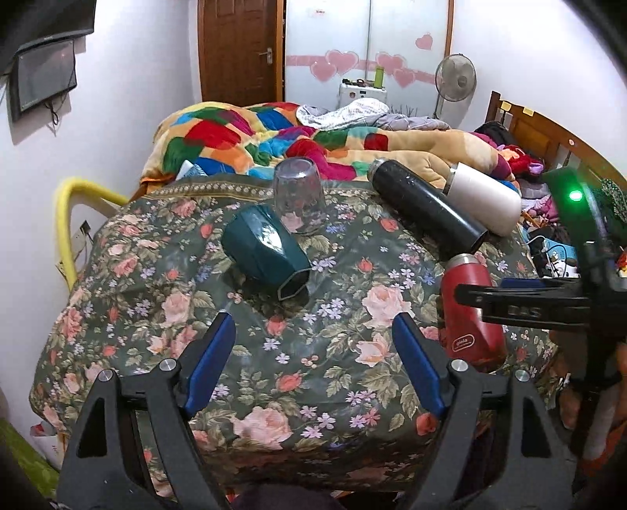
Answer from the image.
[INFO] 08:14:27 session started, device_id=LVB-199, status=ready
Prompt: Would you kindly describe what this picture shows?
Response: A gripper with blue-padded jaws is held in front of some drinkware lying on a floral cloth in a cluttered bedroom.

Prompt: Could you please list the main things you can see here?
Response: There are several cups and bottles, a floral cloth, a colourful quilt, a fan, a door and black gripper jaws with blue pads.

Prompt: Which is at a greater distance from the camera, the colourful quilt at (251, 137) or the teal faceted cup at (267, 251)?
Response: The colourful quilt

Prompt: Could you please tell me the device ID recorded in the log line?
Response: LVB-199

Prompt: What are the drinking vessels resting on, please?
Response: A dark floral-patterned cloth

